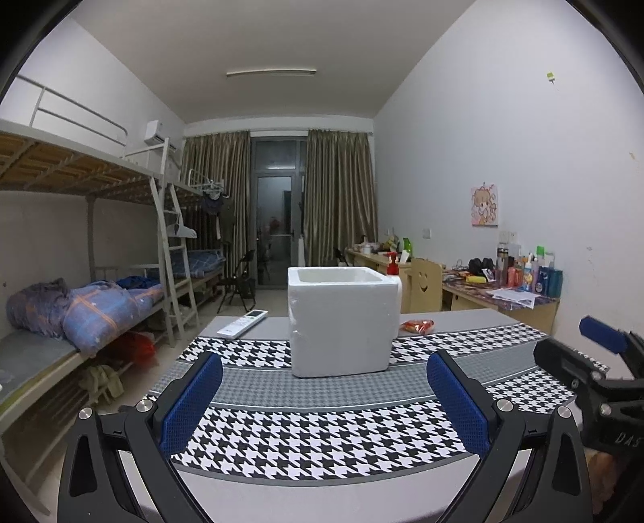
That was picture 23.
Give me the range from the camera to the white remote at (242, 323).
about 0.582m

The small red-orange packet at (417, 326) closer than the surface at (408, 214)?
yes

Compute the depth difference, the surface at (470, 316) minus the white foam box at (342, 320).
about 0.305m

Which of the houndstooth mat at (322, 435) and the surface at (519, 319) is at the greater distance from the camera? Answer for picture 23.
the surface at (519, 319)

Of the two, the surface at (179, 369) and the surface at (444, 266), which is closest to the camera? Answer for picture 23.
the surface at (179, 369)

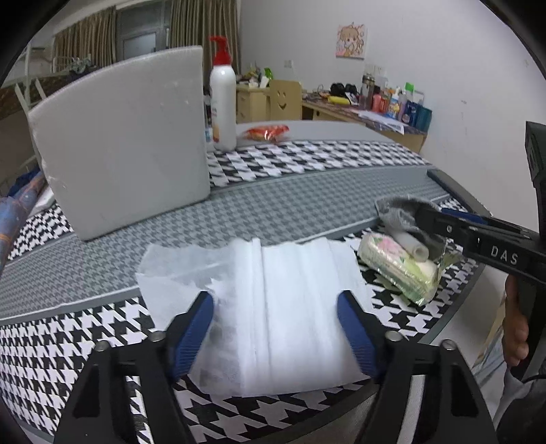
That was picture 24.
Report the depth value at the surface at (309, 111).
about 0.942m

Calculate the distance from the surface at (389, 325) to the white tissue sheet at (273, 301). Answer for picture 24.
about 0.087m

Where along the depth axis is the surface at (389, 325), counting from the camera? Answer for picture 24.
about 0.126m

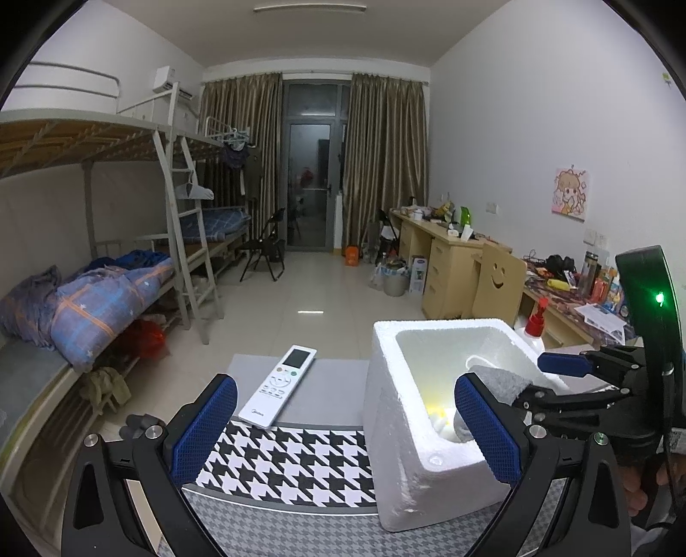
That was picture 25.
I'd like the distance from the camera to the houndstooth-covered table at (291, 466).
about 0.268m

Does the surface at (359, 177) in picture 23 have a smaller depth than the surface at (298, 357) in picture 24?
no

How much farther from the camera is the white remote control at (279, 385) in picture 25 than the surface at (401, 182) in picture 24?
0.083m

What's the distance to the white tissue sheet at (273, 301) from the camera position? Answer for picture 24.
about 0.140m

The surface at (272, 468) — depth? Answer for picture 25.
about 0.262m

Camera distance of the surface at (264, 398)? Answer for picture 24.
about 0.094m

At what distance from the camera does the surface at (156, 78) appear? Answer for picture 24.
about 0.111m

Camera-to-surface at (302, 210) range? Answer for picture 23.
about 3.970m

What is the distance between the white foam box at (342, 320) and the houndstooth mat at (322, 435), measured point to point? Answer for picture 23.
about 0.176m

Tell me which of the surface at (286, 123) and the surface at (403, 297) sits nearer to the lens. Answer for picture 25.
the surface at (403, 297)

